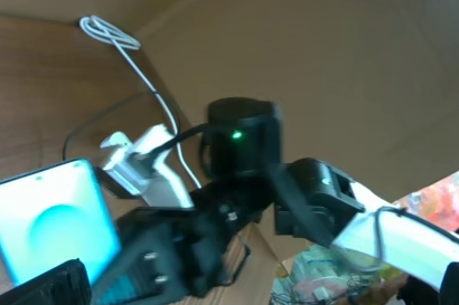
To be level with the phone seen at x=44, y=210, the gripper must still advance 118 mm.
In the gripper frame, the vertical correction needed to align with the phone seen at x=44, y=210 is 63 mm down.
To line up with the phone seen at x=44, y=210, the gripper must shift left.
